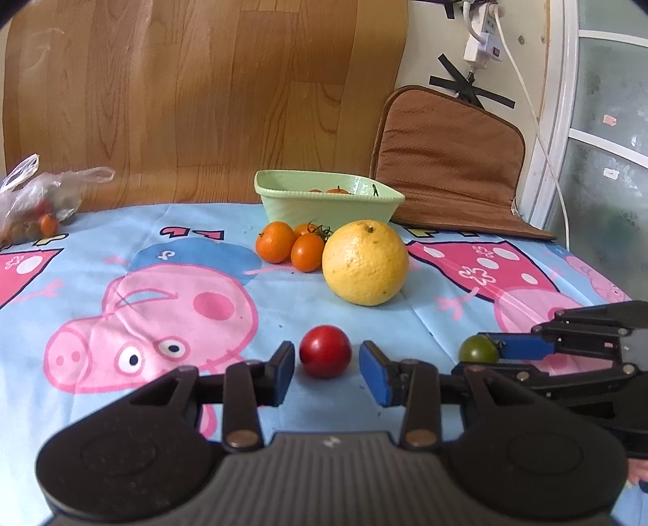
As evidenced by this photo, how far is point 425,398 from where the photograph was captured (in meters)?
0.078

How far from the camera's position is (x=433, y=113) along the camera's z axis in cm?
45.5

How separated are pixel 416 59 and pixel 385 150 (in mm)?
185

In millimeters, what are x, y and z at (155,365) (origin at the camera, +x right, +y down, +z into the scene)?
(-100, 49, 145)

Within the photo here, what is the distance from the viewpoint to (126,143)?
36.9cm

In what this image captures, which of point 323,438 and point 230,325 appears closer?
point 323,438

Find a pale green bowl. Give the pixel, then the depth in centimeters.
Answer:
[324,204], 30.0 centimeters

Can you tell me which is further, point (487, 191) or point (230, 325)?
point (487, 191)

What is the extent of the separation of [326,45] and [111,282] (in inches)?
16.62

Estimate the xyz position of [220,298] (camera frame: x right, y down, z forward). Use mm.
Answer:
(-81, 15, 211)

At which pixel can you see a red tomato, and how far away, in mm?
(325,351), 148 mm

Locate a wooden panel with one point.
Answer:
(203, 93)

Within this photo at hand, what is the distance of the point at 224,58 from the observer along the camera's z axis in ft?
1.100

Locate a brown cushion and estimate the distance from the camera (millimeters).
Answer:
(450, 162), 510 millimeters

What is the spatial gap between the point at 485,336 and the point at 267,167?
41.7cm

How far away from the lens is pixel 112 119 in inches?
13.28

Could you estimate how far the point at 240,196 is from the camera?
45.0 centimetres

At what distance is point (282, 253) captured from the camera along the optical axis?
25.7cm

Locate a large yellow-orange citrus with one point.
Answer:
[365, 262]

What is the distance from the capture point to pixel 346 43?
1.170 ft

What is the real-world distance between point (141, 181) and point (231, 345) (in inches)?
15.54

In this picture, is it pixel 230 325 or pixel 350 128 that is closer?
pixel 230 325

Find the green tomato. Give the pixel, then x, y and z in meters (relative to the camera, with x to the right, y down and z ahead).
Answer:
(479, 350), at (0.088, 0.043, 0.161)
